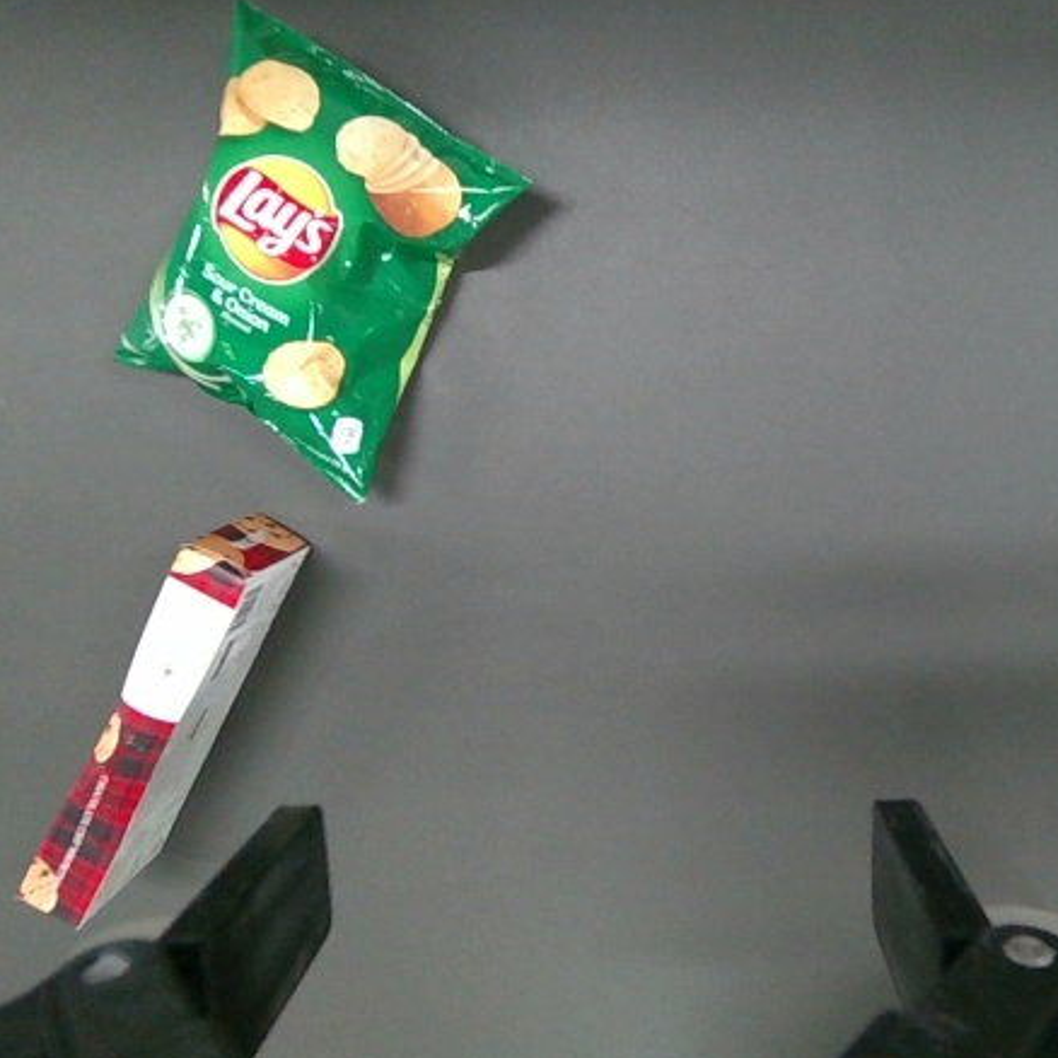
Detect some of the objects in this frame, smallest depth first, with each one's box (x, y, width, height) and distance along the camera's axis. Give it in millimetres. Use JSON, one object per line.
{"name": "green chip bag", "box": [116, 2, 413, 500], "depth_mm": 472}
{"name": "red cookie box", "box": [19, 515, 293, 413], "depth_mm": 485}

